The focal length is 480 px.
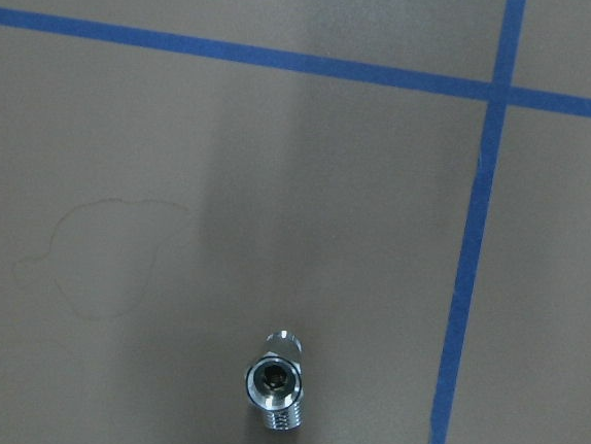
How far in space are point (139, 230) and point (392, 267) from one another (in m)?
0.14

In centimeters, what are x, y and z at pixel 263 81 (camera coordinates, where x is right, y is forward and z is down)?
(-1.8, 25.9, -7.7)

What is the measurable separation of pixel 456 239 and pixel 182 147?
0.516 feet

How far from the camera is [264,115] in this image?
259 mm

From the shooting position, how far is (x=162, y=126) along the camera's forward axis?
26.2cm

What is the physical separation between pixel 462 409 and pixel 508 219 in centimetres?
10.5

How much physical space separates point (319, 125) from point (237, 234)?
75 mm

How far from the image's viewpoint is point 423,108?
0.26 m

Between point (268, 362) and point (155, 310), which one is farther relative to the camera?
point (155, 310)

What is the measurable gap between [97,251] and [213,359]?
89 mm

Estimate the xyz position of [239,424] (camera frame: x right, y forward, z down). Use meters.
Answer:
(-0.031, 0.264, 0.113)

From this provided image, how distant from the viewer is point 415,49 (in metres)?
0.26

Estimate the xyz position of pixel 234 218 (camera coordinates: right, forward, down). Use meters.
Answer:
(-0.034, 0.262, -0.002)

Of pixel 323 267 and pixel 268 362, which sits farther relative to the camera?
pixel 323 267

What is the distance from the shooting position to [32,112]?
0.871ft

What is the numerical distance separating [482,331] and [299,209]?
0.12m

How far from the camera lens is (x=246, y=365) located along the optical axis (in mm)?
263

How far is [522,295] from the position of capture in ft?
0.83

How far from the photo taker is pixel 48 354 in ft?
0.88

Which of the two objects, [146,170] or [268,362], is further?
[146,170]

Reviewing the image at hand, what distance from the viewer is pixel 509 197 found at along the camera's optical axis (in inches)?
10.00
